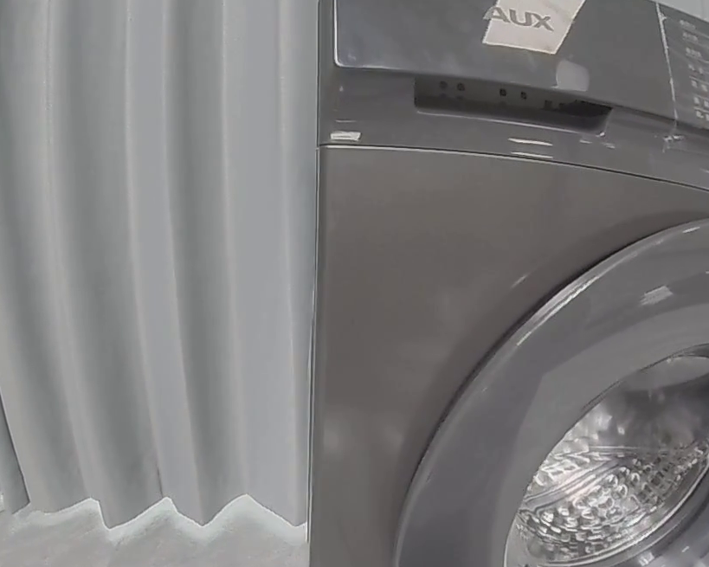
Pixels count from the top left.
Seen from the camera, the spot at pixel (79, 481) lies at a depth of 82.9 centimeters.
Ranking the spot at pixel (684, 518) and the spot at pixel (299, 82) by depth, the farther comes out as the spot at pixel (299, 82).
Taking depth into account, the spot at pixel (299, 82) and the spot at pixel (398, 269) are 56.3 centimeters apart.
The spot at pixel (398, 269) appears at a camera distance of 26.7 centimeters.
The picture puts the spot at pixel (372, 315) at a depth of 27.2 centimeters.
